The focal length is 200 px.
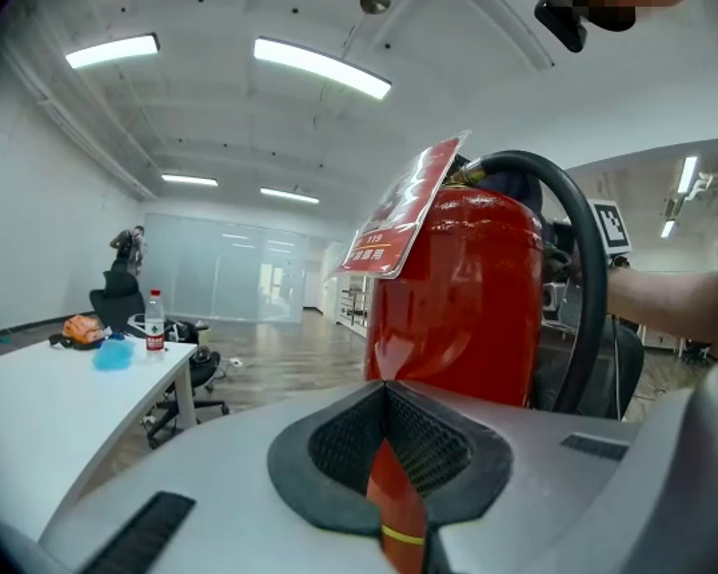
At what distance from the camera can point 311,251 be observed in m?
6.143

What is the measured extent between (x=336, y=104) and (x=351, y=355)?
4010mm

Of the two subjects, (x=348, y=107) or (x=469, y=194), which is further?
(x=348, y=107)

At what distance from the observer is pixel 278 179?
4.659 m

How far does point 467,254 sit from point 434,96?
3436mm

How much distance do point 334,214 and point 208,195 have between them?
3.465m

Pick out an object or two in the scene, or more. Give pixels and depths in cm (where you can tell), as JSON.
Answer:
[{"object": "hose", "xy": [586, 291]}, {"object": "red tag", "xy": [401, 220], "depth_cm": 10.8}]

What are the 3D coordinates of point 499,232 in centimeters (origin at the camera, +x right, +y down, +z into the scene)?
(7.8, -3.1, 9.4)

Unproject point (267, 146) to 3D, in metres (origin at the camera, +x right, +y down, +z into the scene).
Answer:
(-2.008, -2.952, 3.616)

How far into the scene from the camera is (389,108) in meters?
2.469

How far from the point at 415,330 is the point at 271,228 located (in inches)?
226.34

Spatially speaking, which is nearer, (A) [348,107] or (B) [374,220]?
(B) [374,220]

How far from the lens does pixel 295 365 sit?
2559 mm

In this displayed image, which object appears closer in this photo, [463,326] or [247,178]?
[463,326]

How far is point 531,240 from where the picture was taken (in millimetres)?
93

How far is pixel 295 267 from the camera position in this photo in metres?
5.395

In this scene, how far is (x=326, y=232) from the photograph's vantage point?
18.633 ft

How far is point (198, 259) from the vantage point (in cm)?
433.8
